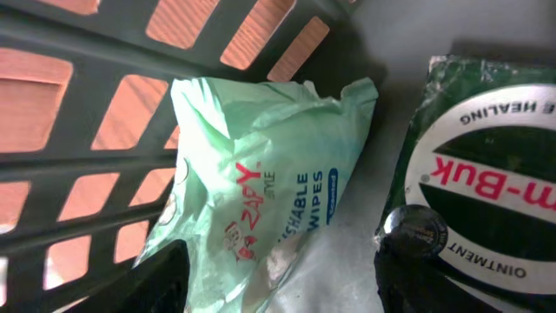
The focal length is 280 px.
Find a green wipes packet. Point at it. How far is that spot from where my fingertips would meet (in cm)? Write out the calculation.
Where the fingertips would meet: at (277, 257), depth ≈ 9.5 cm
Green wipes packet: at (260, 191), depth ≈ 8.0 cm
Ahead = object depth − fingertip depth = 8.0 − 9.5 = -1.5 cm
Right of the fingertips ≈ -0.5 cm
Down from the fingertips ≈ -2.4 cm
Total distance = √(ahead² + right² + down²) = √((-1.5)² + (-0.5)² + (-2.4)²) = 2.9 cm
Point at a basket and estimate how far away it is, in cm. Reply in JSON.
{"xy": [78, 156], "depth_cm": 7.5}
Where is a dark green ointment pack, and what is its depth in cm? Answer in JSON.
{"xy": [486, 191], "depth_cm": 7.8}
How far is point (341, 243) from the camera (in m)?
0.13
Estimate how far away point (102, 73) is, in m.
0.06
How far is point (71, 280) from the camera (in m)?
0.10
